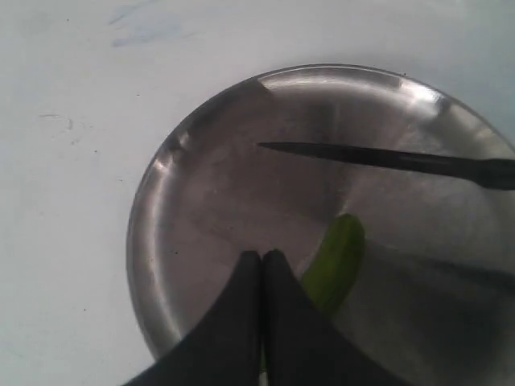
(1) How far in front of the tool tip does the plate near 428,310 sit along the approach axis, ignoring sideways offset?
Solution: around 8.3 centimeters
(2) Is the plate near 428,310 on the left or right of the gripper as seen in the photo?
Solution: right
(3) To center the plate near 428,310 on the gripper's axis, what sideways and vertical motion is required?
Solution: right by 9.5 centimeters, down by 7.8 centimeters
